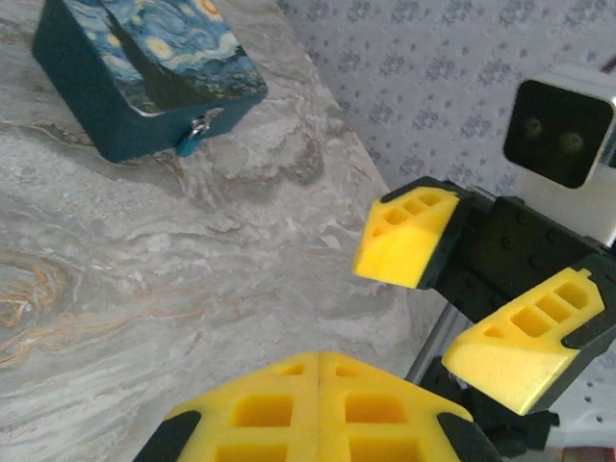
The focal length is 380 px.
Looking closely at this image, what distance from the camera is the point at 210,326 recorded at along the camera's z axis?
33.4 cm

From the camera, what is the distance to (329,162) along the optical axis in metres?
0.58

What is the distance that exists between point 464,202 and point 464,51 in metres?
0.53

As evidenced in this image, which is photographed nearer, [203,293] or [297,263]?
[203,293]

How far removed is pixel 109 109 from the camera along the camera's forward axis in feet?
0.96

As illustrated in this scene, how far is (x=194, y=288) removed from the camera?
13.35 inches

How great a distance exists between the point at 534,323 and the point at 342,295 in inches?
13.62

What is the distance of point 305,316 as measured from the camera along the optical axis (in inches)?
16.42

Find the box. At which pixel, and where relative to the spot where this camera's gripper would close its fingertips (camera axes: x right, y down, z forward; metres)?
(144, 67), offset (-0.138, -0.168, 0.211)

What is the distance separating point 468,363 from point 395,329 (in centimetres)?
40.6

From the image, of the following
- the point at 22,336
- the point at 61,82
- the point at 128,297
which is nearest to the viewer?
the point at 22,336

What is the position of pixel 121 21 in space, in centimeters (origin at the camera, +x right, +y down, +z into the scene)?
(-15.7, -17.2, 30.7)

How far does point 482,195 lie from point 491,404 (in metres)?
0.28

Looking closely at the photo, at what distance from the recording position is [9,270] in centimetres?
25.0

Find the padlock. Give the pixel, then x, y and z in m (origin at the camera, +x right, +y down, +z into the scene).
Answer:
[190, 140], at (-0.121, -0.091, 0.373)

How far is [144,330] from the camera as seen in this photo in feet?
0.97

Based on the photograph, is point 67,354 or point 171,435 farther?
point 67,354

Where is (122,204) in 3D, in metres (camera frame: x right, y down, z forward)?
(-0.164, -0.023, 0.324)

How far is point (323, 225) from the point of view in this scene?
50.6 centimetres
